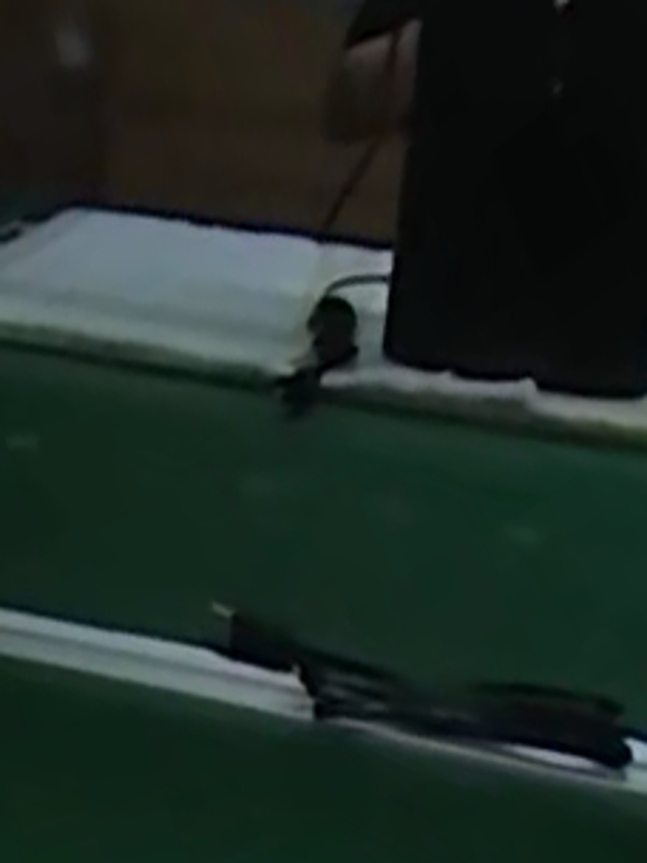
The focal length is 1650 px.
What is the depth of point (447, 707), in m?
0.740
